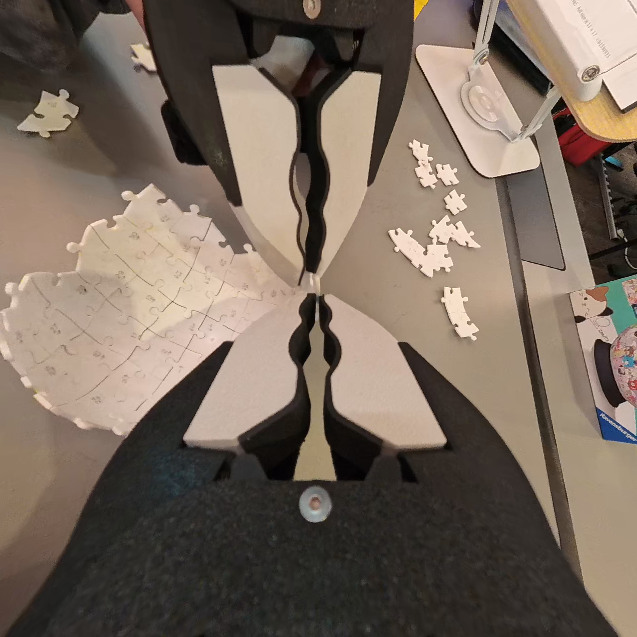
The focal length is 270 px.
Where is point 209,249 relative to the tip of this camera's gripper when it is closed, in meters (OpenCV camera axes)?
(-0.073, -0.036, 0.037)

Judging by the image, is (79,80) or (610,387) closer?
(79,80)

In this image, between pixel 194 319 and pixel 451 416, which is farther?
pixel 194 319

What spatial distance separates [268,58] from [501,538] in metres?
0.155

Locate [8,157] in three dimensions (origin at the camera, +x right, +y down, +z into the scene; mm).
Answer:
(-218, -113, 188)

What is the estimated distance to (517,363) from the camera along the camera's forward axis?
310 millimetres

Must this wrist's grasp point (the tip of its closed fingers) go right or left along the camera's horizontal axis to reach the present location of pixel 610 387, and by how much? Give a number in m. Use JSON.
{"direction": "right", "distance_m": 0.357}

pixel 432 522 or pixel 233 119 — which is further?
pixel 233 119

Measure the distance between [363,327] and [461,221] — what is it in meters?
0.315

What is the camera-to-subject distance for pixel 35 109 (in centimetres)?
20.0

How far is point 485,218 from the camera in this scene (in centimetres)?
35.5

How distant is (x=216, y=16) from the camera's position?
7.6cm

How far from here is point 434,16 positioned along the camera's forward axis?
0.437 metres

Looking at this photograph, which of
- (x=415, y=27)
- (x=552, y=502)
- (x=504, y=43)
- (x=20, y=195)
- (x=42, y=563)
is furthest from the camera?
(x=504, y=43)

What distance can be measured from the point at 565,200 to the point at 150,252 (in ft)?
1.948

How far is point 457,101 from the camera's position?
39.2 cm

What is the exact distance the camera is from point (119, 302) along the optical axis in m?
0.160

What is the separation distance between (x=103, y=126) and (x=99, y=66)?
6.1 cm

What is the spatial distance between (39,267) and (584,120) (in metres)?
0.484

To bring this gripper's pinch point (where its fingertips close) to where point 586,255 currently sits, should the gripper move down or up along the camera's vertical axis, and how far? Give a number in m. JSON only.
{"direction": "up", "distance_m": 0.087}

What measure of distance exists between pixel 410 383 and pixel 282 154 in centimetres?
9.5

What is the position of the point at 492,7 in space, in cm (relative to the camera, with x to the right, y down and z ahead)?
(21.8, -39.0, 33.5)

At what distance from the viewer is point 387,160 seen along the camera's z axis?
0.319 meters

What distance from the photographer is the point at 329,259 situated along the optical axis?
0.461 feet

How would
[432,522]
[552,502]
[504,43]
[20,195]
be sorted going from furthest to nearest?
[504,43] > [552,502] > [20,195] > [432,522]

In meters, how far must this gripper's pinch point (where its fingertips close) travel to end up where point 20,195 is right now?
0.223

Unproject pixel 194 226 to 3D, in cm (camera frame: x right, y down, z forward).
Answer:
(-7.9, -5.9, 17.1)
